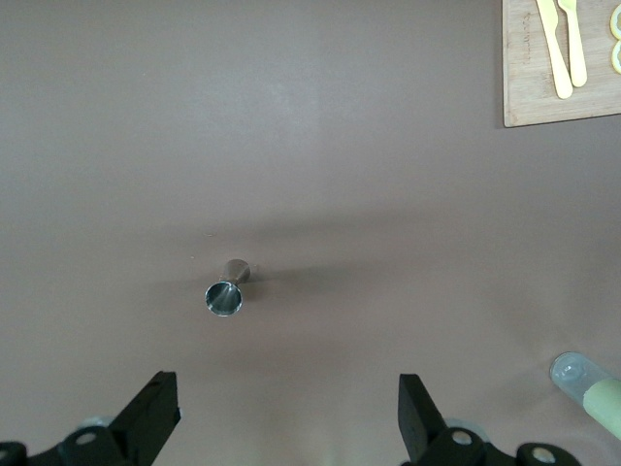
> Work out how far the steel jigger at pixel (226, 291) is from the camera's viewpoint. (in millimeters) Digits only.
506
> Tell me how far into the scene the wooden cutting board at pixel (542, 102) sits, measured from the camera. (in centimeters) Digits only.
55.0
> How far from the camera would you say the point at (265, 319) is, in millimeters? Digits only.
623
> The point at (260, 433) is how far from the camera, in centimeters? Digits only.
67.5
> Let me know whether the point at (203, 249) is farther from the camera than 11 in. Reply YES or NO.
YES
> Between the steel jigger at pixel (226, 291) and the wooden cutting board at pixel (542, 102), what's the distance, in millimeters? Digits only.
533
